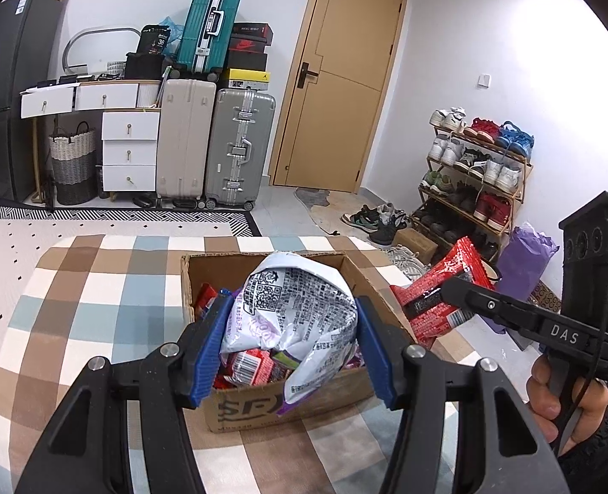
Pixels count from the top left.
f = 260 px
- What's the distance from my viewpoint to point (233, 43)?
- I'd estimate 1.421 m.
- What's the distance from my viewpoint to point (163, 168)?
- I'd estimate 1.545 m.
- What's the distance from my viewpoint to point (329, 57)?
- I'd estimate 2.052 m.
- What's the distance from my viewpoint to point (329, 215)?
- I'd estimate 2.228 m.
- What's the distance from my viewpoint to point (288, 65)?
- I'd estimate 1.988 m.
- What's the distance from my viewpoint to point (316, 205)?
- I'd estimate 2.364 m.
